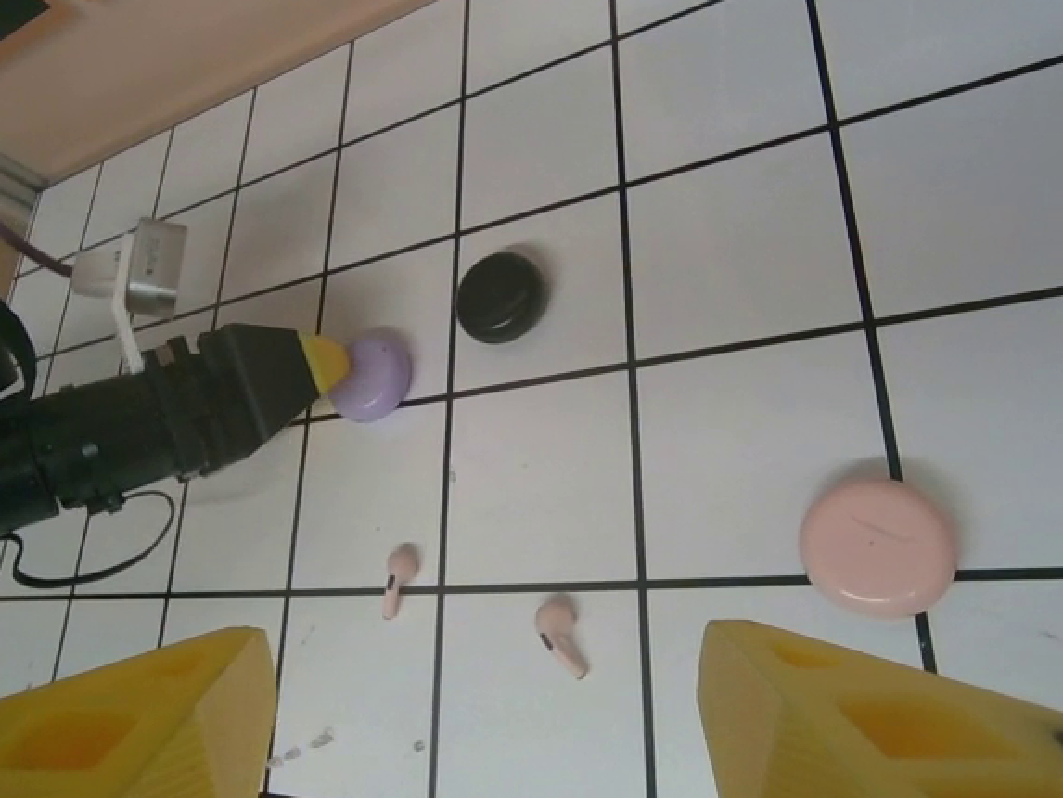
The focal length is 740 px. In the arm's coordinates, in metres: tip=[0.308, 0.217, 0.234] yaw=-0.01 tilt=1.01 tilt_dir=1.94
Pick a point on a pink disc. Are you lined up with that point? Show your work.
Pink disc: at (874, 542)
Going straight down, the gripper lands at: (792, 704)
Gap right in the picture ≈ 0.040 m
Gap up in the picture ≈ 0.050 m
Picture right, in the arm's axes = (cos(yaw), sin(yaw)) = (cos(-0.01), sin(-0.01)) = (1.000, -0.010)
Picture up, in the arm's axes = (-sin(yaw), cos(yaw)) = (0.010, 1.000)
Move = gap right × picture right + gap up × picture up = 0.040 × (1.000, -0.010) + 0.050 × (0.010, 1.000) = (0.041, 0.050) m
Goal = tip + move = (0.308, 0.217) + (0.041, 0.050) = (0.349, 0.267) m
Distance to move = √(0.041² + 0.050²) = 0.065 m
Lined up (within 0.02 m)? 0.065 ≥ 0.02, so no
